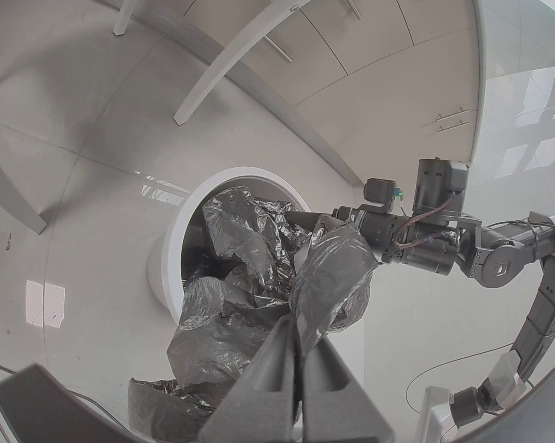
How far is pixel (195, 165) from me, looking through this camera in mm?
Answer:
432 mm
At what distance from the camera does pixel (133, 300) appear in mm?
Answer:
280 mm
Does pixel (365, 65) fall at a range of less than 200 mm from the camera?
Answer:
nope
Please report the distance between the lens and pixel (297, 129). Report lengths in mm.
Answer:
794 mm
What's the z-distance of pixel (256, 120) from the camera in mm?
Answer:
634 mm
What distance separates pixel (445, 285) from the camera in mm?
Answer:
709 mm
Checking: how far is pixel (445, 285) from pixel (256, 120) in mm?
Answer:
1141 mm
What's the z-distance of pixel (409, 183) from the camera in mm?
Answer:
969 mm
